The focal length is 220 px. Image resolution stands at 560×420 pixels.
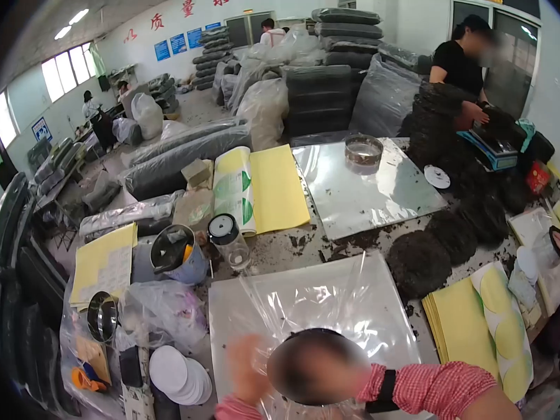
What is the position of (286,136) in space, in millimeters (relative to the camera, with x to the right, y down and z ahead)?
(58, -731, 2052)

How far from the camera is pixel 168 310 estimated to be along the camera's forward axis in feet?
1.394

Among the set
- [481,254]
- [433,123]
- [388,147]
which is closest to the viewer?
[481,254]

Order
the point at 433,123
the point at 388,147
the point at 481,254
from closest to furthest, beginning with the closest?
the point at 481,254 < the point at 433,123 < the point at 388,147

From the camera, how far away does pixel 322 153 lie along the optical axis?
3.110 ft

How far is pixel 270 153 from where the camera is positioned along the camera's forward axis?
962 millimetres

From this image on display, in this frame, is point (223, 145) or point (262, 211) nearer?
point (262, 211)

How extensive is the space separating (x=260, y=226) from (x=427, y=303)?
1.857 feet

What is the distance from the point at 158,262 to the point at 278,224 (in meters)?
0.397

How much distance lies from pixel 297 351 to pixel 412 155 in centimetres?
94.9

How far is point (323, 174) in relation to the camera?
83.9 cm

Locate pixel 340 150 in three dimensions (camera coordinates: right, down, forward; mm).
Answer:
(281, -287, 973)

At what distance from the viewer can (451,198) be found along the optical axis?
677mm

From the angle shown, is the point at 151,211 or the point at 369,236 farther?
the point at 151,211

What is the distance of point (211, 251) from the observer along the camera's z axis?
68.9 centimetres

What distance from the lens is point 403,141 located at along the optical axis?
3.203 ft

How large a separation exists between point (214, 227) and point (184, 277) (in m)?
0.175

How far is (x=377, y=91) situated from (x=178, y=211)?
2.018 meters

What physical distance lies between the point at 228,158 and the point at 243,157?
7.9 centimetres

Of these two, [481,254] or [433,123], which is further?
[433,123]

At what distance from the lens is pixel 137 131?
2.923m

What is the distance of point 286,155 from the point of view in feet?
3.080

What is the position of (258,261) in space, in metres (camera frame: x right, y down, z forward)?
(-0.065, 0.155, 0.636)
